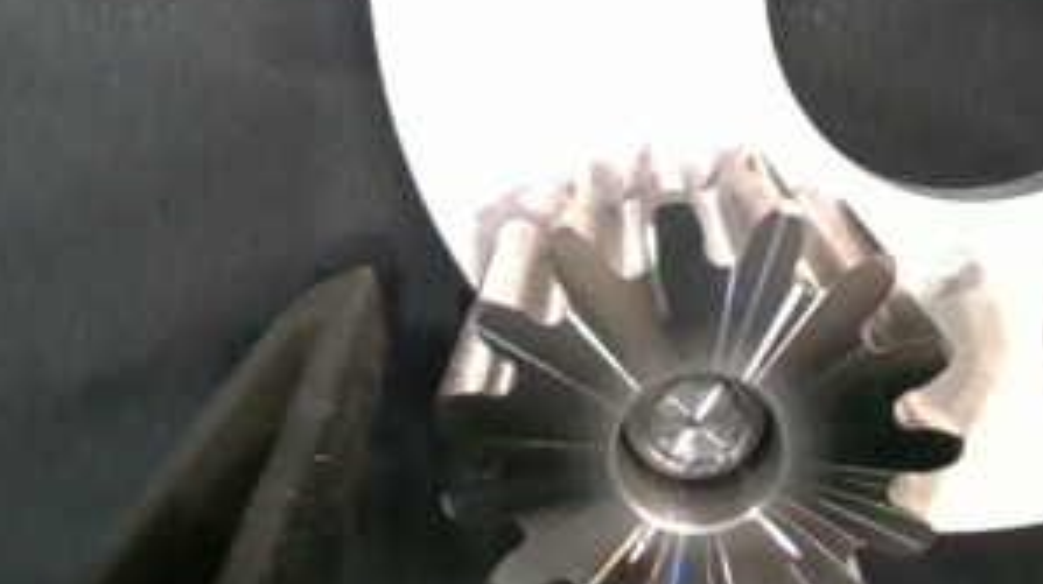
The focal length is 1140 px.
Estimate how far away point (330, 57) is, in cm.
13.3
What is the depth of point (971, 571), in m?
0.156
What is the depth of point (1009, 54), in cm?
13.3
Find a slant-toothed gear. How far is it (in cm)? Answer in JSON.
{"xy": [691, 421], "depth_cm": 11.2}
